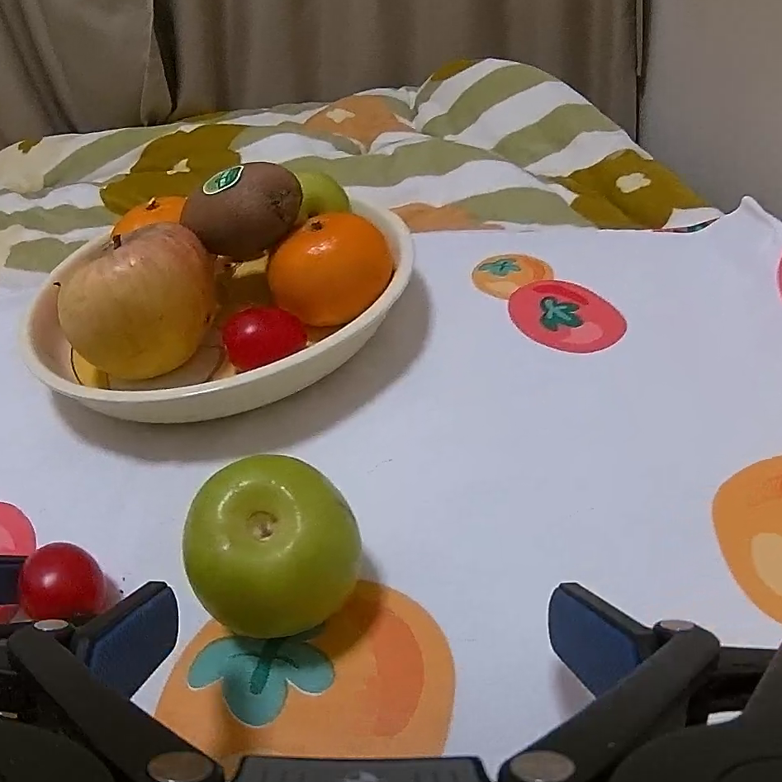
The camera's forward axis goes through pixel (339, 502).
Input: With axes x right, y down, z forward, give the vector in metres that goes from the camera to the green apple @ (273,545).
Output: -0.022, 0.027, 0.161
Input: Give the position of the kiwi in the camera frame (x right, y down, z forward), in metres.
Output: -0.048, -0.104, 0.253
